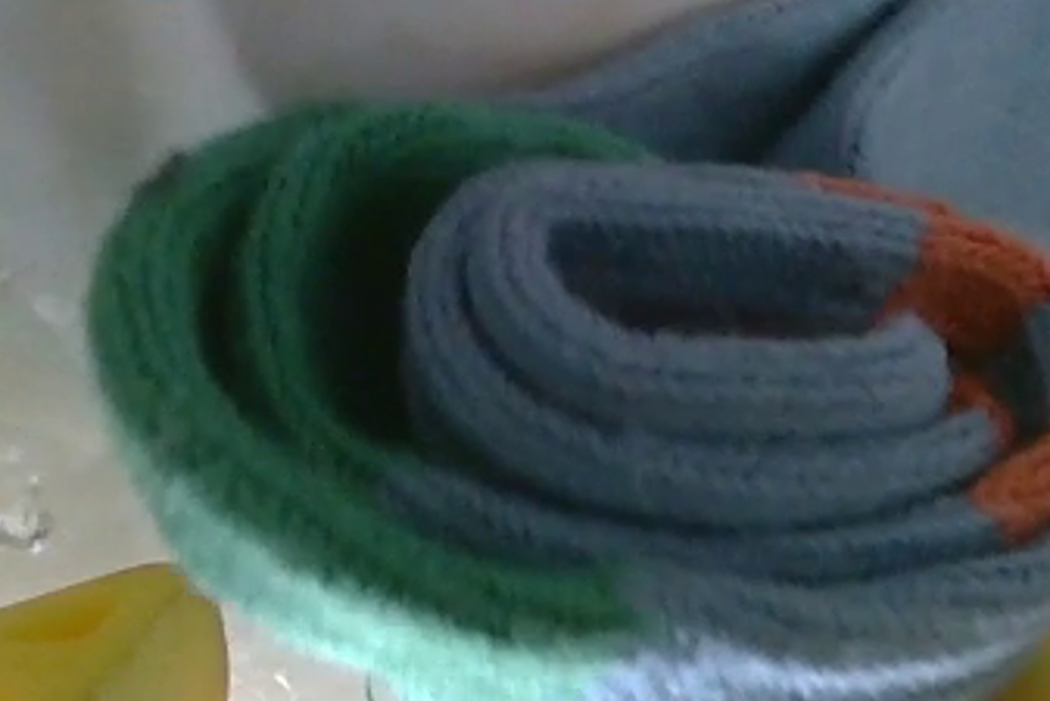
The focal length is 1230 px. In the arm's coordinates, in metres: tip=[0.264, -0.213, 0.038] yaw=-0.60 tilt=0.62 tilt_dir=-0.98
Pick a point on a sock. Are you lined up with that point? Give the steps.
Sock: pixel (693, 481)
Where the gripper would land if lowered straight down: (576, 635)
Error right in the image ≈ -0.003 m
Error up in the image ≈ 0.034 m
Image right, in the arm's axes = (cos(yaw), sin(yaw)) = (cos(-0.60), sin(-0.60)) = (0.825, -0.565)
Image up, in the arm's axes = (-sin(yaw), cos(yaw)) = (0.565, 0.825)
Move = error right * image right + error up * image up = -0.003 * (0.825, -0.565) + 0.034 * (0.565, 0.825) = (0.017, 0.030) m
Target = tip + move = (0.264, -0.213) + (0.017, 0.030) = (0.281, -0.183) m
Length of the move = sqrt(0.017^2 + 0.030^2) = 0.034 m
Lined up (within 0.02 m)? 0.034 >= 0.02, so no
